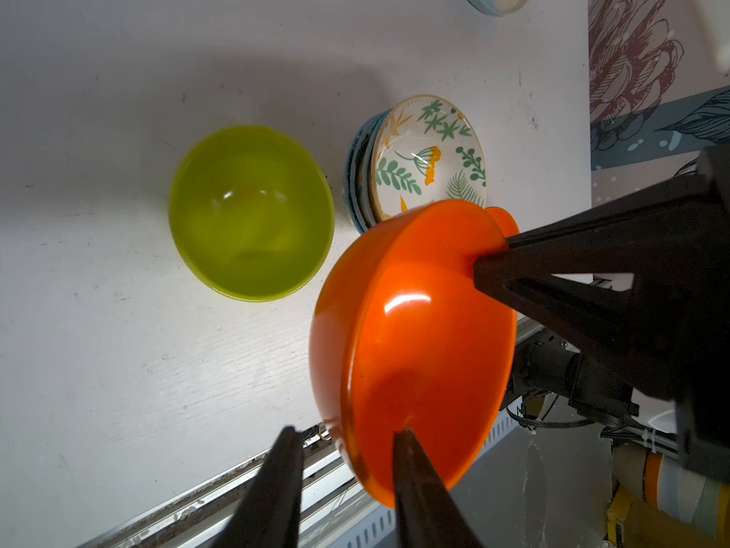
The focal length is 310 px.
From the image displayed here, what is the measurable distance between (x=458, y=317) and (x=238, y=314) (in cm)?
17.9

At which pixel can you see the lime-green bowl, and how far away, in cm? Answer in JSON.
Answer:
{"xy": [249, 213], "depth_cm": 24.2}

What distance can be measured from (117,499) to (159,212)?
0.646ft

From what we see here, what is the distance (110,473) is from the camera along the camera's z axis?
0.699 feet

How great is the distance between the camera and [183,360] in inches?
9.21

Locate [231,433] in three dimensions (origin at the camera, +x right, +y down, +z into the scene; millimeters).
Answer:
(-113, 126, 258)

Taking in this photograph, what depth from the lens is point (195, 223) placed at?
205 mm

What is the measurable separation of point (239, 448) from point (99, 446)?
0.099 metres

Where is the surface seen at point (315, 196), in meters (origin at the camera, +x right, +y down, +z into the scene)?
(-0.038, -0.056, 0.232)

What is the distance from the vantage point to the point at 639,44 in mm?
542

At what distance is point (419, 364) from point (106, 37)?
0.921 ft

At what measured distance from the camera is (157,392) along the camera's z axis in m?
0.225

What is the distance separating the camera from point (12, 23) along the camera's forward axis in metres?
0.170

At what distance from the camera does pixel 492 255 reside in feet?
0.473

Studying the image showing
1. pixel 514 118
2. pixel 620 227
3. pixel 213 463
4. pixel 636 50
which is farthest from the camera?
pixel 636 50

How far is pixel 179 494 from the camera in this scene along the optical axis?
239 millimetres

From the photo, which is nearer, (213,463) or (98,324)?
(98,324)

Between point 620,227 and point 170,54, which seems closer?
point 620,227
